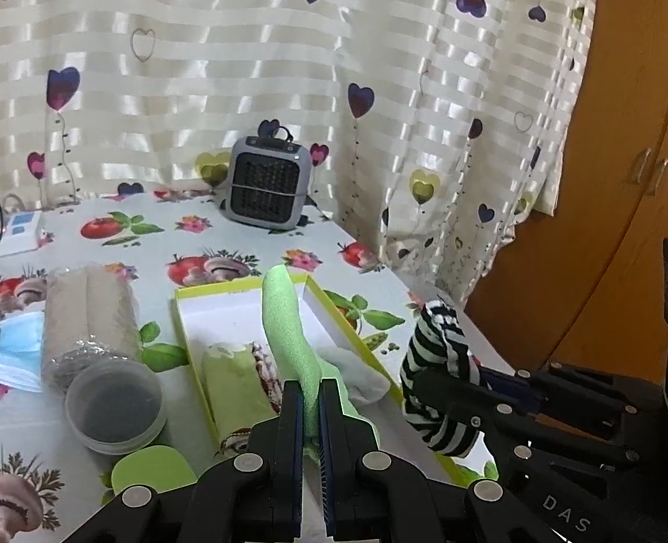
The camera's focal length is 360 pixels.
> The green cloth at (288, 332) — depth? I need it in inches. Tell me briefly.
Roughly 5.0in.
> The round tub at (113, 415) — depth? I need it in inches. Tell me briefly.
Roughly 6.9in.
> The open yellow-rimmed box at (332, 315) — depth? I need it in inches. Tell me briefly.
Roughly 14.4in.
